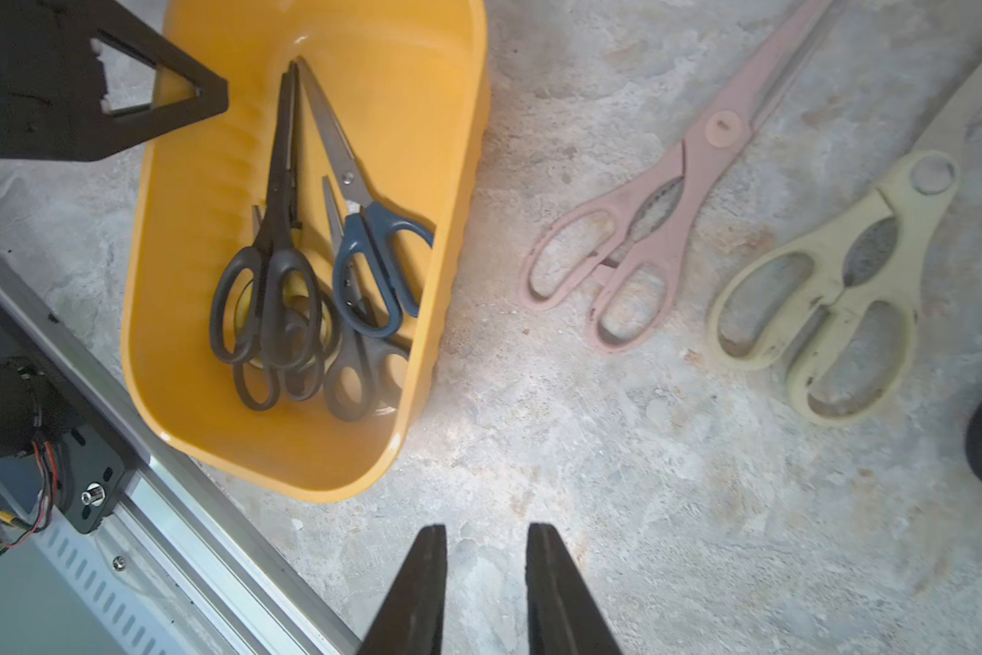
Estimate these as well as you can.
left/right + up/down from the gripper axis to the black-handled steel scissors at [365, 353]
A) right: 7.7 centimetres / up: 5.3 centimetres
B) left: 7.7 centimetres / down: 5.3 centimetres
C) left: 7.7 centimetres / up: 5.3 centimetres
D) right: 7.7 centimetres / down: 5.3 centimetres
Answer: B
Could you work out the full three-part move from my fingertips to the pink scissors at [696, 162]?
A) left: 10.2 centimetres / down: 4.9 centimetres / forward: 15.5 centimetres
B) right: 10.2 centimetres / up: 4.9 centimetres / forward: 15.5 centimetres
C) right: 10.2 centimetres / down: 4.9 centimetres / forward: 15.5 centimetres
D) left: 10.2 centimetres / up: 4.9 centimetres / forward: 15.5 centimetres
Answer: B
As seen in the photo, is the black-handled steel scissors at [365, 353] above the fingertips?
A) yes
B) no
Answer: A
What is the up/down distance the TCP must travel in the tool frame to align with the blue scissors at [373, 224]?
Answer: up: 1.3 centimetres
